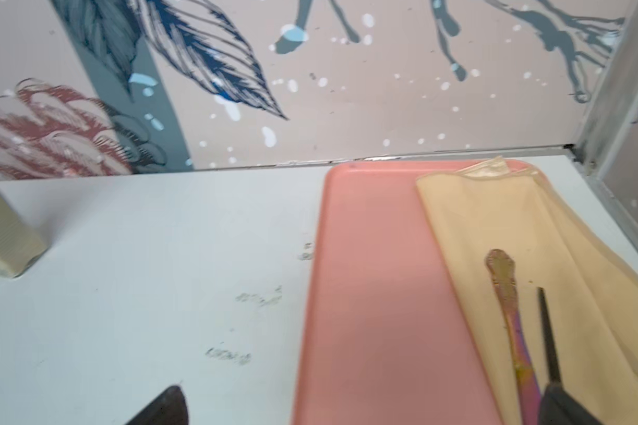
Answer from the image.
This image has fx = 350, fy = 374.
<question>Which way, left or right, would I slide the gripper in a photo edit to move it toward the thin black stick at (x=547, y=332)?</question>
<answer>right</answer>
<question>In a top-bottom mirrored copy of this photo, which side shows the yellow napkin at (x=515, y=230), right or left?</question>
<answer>right</answer>
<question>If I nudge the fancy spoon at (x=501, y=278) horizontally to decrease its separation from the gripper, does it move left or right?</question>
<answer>left</answer>
